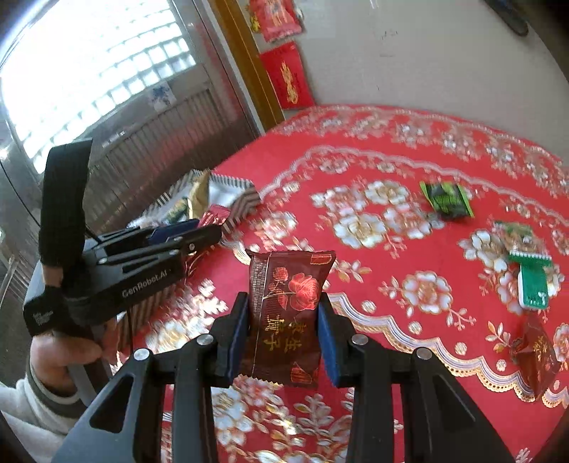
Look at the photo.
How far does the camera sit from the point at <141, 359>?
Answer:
0.060 m
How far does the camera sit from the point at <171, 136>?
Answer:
0.565 m
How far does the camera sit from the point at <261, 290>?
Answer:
0.111 m
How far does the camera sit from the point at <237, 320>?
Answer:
0.092 m
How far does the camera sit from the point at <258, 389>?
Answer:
0.157 m
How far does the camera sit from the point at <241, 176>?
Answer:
0.418 m
